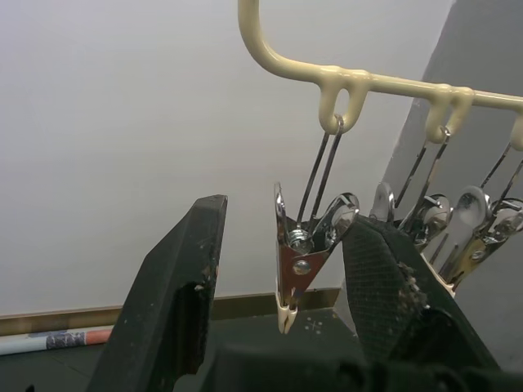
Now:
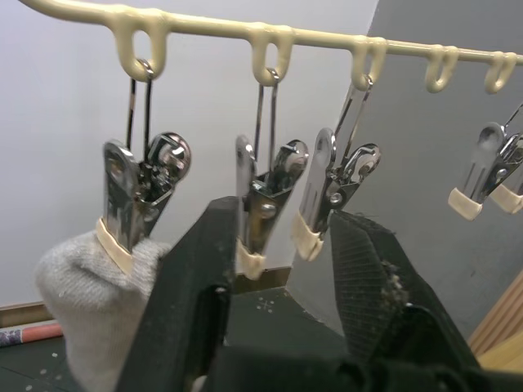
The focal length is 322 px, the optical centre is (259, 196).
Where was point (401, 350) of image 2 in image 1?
on the gripper
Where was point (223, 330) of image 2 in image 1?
on the gripper
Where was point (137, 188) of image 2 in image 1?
moved
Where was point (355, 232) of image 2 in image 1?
on the gripper
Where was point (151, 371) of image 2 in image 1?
on the gripper
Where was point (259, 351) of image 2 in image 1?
on the gripper
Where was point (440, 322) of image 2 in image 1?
on the gripper
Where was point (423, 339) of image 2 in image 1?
on the gripper
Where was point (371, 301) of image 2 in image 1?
on the gripper
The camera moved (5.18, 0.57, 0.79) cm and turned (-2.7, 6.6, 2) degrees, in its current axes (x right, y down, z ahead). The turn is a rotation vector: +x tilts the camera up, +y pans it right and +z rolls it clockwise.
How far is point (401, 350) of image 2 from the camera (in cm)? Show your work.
Match in image 1: it moves with the camera, so can't triangulate
Depth ≈ 6.5 cm
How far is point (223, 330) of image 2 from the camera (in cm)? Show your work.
Match in image 1: it moves with the camera, so can't triangulate
Depth ≈ 6.7 cm
